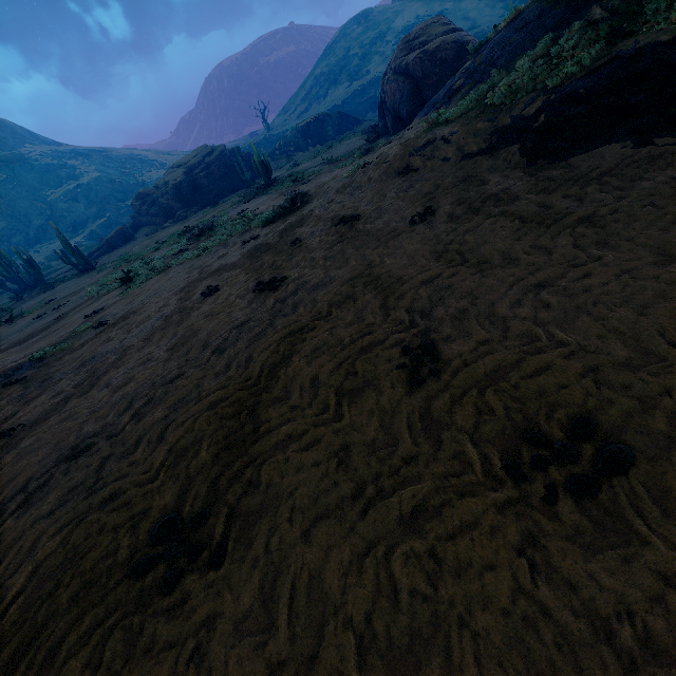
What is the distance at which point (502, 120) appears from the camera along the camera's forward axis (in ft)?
23.6

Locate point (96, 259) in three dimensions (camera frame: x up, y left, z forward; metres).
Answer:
(7.22, 22.16, 31.03)

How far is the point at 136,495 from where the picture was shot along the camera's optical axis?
10.7 ft

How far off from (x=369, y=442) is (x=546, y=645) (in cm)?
153

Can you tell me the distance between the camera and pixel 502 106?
24.7 feet

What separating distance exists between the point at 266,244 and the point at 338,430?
25.9 feet

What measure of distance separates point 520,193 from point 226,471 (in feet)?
19.2

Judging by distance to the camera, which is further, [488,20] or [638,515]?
[488,20]

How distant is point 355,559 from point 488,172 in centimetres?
728

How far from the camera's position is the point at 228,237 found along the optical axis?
1367 centimetres

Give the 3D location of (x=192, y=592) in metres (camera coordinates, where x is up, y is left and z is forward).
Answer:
(-1.72, 0.98, 2.28)

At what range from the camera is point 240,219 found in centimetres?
1680

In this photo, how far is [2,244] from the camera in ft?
174

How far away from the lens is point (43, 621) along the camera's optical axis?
2.55 metres

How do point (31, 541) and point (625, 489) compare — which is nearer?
point (625, 489)

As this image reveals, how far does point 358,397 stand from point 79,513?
306cm

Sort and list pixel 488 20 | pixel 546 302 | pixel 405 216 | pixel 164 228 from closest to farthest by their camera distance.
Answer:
pixel 546 302 < pixel 405 216 < pixel 164 228 < pixel 488 20

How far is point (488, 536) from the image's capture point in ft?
6.27

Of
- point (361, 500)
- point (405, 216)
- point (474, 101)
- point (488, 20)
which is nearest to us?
point (361, 500)

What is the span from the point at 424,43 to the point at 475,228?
69.2 ft

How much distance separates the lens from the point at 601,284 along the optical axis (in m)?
3.20

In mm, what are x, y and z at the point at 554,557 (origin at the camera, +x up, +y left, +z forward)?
(-1124, -1108, 1733)

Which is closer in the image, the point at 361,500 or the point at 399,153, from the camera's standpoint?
the point at 361,500
